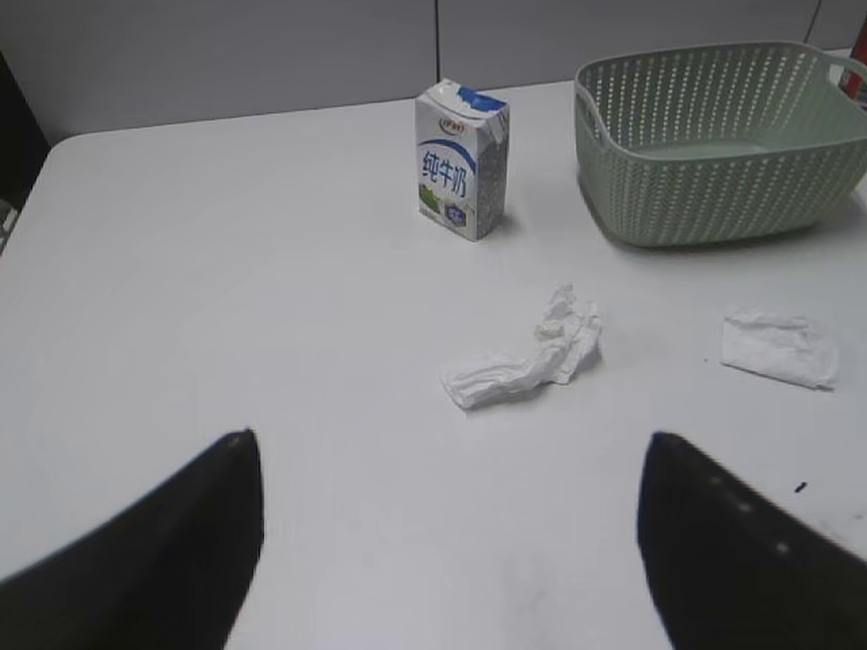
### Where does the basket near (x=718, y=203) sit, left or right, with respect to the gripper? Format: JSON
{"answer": "right"}

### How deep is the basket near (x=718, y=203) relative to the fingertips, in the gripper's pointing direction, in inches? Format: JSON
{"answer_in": 14}

